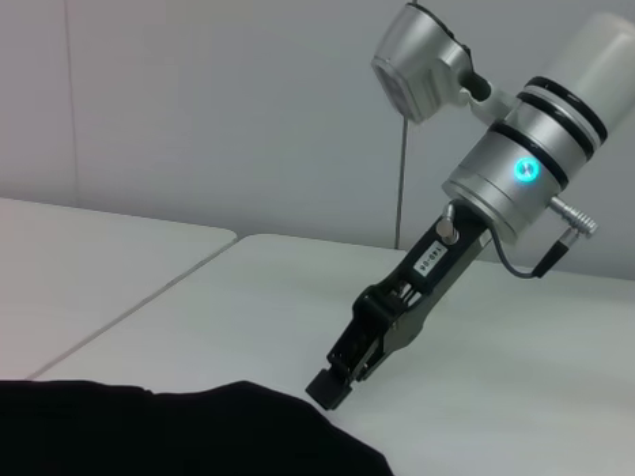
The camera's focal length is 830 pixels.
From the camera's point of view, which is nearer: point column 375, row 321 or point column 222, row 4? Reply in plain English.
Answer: Of point column 375, row 321 and point column 222, row 4, the shallower in depth is point column 375, row 321.
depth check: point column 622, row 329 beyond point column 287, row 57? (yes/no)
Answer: no
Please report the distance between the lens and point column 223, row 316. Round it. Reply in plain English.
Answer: The camera sees point column 223, row 316 at a depth of 0.67 metres.
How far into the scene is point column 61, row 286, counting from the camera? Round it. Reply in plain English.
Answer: From the lens, point column 61, row 286 is about 0.72 metres away.
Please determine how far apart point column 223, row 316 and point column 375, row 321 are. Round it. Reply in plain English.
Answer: distance from point column 223, row 316 to point column 375, row 321 is roughly 0.21 metres
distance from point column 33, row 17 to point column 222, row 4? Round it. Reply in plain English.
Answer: The Euclidean distance from point column 33, row 17 to point column 222, row 4 measures 0.22 metres.
